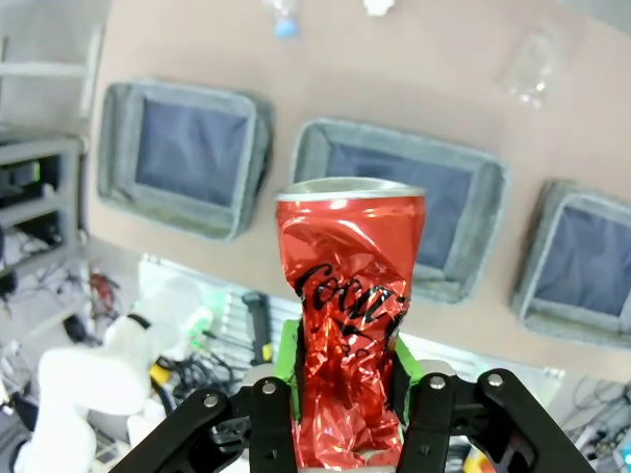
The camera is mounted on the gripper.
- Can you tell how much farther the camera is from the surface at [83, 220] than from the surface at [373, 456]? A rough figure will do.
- About 1714 mm.
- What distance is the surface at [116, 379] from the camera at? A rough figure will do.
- 526 mm, roughly.
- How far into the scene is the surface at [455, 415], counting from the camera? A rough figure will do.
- It's about 97 mm away.
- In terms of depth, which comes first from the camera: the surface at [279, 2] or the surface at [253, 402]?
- Should be the surface at [253, 402].
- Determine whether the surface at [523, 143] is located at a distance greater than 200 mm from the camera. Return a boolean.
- true
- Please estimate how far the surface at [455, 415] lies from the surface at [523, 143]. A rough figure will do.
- Just about 521 mm.
